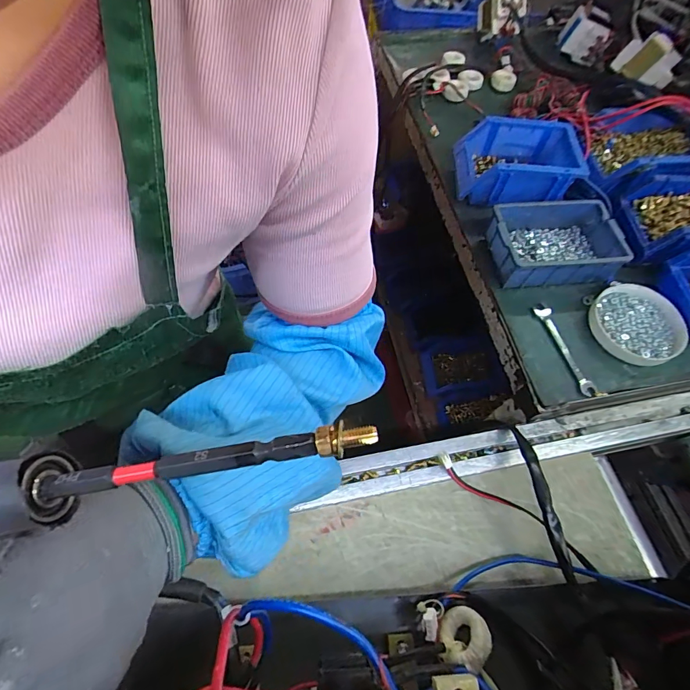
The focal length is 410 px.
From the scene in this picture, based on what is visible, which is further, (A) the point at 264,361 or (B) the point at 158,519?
(A) the point at 264,361

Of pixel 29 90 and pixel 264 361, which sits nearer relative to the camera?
pixel 29 90

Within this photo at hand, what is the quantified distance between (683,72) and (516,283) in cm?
57.2

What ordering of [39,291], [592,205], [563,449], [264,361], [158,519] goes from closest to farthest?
[39,291], [158,519], [264,361], [563,449], [592,205]

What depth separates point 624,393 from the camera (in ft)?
1.635

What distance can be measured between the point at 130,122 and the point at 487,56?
797 mm

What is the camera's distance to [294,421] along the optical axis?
26.5cm

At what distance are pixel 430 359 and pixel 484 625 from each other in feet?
2.041

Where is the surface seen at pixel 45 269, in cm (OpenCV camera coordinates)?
(-13.3, -3.4, 18.3)

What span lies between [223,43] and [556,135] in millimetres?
568

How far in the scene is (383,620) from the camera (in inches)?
14.30

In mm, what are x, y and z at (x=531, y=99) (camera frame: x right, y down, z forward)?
(297, -392, 658)

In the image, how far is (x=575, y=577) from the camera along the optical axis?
365 mm

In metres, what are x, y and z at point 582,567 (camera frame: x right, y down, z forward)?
(0.212, 0.198, 0.368)

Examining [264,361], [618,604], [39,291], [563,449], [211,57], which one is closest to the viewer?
[211,57]

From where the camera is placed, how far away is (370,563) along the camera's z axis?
0.386 metres

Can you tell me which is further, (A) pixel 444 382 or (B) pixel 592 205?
(A) pixel 444 382

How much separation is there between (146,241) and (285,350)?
13.0cm

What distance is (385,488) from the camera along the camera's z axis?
42.1cm

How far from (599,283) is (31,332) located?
23.02 inches

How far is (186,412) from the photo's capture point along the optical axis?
0.266 m

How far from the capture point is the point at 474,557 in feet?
1.307

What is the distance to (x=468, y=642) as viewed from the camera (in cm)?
32.3
